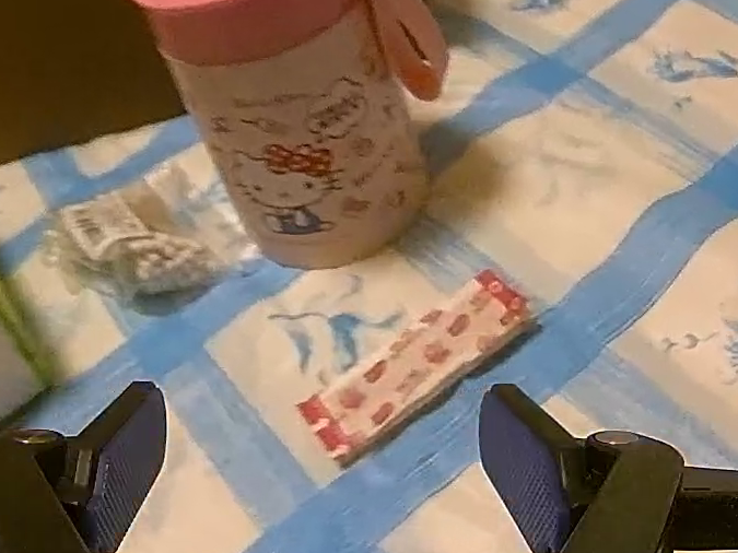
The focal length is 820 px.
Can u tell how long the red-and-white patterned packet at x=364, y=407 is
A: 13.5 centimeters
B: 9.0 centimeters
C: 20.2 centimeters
B
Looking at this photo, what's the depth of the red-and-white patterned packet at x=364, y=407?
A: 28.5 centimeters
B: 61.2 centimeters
A
